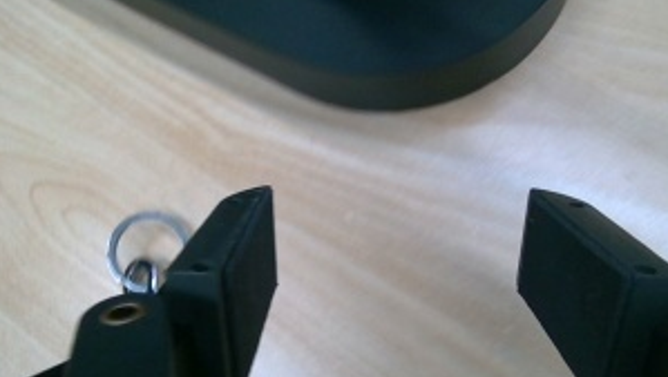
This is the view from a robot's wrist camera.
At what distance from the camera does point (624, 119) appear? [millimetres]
171
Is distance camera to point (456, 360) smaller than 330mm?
yes
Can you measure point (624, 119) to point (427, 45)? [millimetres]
78
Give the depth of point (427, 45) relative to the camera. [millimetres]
194
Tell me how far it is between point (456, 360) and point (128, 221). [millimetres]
138
